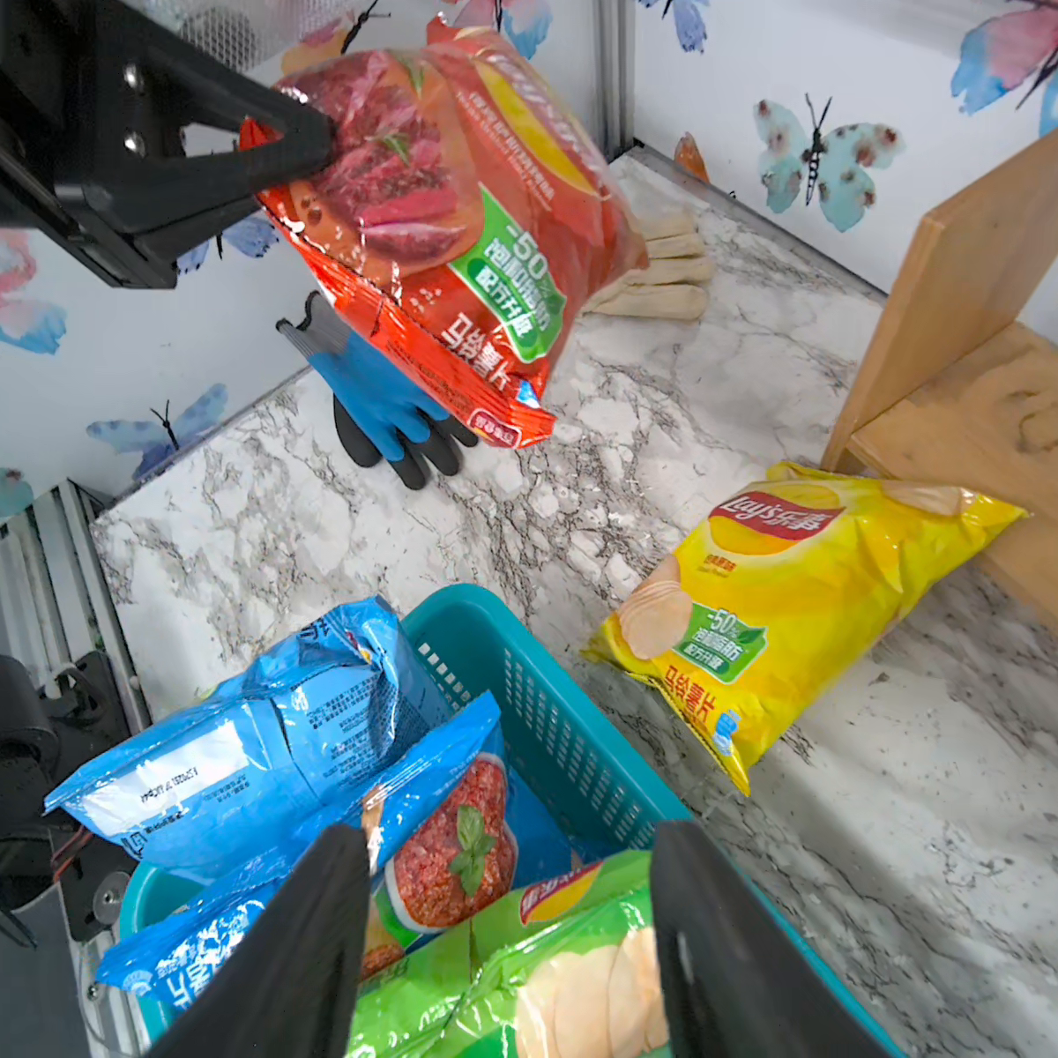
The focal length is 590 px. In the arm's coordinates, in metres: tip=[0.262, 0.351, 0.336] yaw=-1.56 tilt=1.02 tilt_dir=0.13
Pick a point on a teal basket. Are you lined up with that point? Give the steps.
Teal basket: at (605, 795)
Where the gripper would land if it went straight down: (568, 890)
Offset right in the image ≈ 0.013 m
Offset up in the image ≈ 0.049 m
Image right, in the arm's axes = (cos(yaw), sin(yaw)) = (cos(-1.56), sin(-1.56)) = (0.011, -1.000)
Image up, in the arm's axes = (-sin(yaw), cos(yaw)) = (1.000, 0.011)
Move = offset right * image right + offset up * image up = 0.013 * (0.011, -1.000) + 0.049 * (1.000, 0.011) = (0.049, -0.012) m
Goal = tip + move = (0.262, 0.351) + (0.049, -0.012) = (0.311, 0.339) m
Distance to move = sqrt(0.049^2 + (-0.012)^2) = 0.050 m
Lined up (within 0.02 m)? 0.050 >= 0.02, so no
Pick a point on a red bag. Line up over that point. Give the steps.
Red bag: at (458, 229)
Where the gripper would land if it went straight down: (568, 890)
Offset right in the image ≈ -0.022 m
Offset up in the image ≈ 0.197 m
Image right, in the arm's axes = (cos(yaw), sin(yaw)) = (cos(-1.56), sin(-1.56)) = (0.011, -1.000)
Image up, in the arm's axes = (-sin(yaw), cos(yaw)) = (1.000, 0.011)
Move = offset right * image right + offset up * image up = -0.022 * (0.011, -1.000) + 0.197 * (1.000, 0.011) = (0.197, 0.024) m
Goal = tip + move = (0.262, 0.351) + (0.197, 0.024) = (0.459, 0.375) m
Distance to move = sqrt(0.197^2 + 0.024^2) = 0.198 m
Lined up before moving (within 0.02 m)? 0.198 >= 0.02, so no
